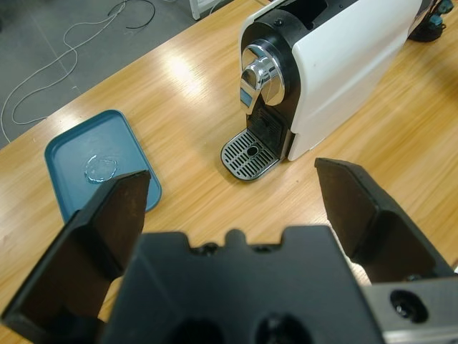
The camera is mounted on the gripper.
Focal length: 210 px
> Which direction, right or left, gets the blue tray at pixel [101, 150] over to the perforated metal drip grille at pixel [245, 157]?
right
> if the fingers only open to 20 cm, is the perforated metal drip grille narrow enough for them?
yep
